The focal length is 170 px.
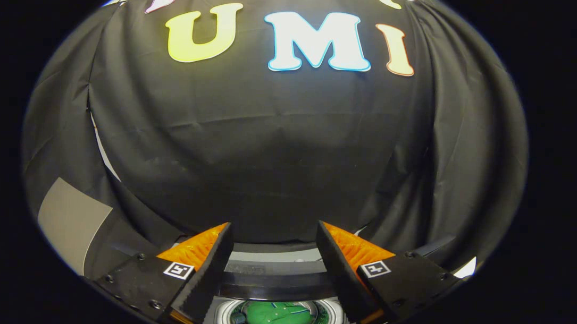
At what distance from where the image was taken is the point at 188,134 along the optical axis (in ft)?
1.939

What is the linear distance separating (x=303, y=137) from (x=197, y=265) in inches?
23.01

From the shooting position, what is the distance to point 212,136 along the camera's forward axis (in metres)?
0.605

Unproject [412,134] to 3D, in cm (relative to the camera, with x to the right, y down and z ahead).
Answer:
(59.7, -14.6, 67.2)

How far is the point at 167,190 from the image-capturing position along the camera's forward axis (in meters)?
0.704

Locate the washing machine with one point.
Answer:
(278,286)

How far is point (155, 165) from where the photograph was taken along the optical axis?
63.7 cm

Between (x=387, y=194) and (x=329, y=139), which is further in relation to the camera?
(x=387, y=194)

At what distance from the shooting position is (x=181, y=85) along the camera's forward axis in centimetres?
49.9

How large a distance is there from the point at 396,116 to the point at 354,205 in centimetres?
55.1

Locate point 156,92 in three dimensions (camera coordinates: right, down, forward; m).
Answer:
(-0.517, -0.315, 0.484)

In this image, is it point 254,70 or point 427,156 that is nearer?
point 254,70

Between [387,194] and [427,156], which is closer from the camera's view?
[427,156]

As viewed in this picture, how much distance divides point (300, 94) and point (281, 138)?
0.195 metres

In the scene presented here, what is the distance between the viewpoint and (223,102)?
0.551m

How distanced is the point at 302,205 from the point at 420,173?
62.4 centimetres

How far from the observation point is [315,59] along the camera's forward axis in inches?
18.78

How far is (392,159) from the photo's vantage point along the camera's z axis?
756 mm
